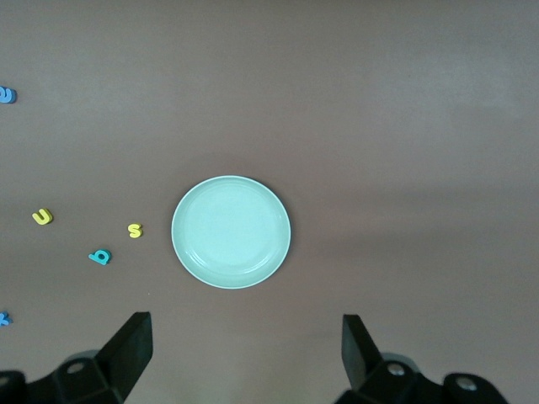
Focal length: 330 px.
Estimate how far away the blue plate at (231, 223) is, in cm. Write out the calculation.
True span ~ 19.6 cm
Edges: (172, 232), (290, 232)
Apparent span = 290 - 172 = 118 px
Depth = focal length * true span / apparent span = 330 * 19.6 / 118 = 54.8 cm
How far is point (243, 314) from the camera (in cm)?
60.1
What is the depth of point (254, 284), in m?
0.588
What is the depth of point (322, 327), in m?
0.611
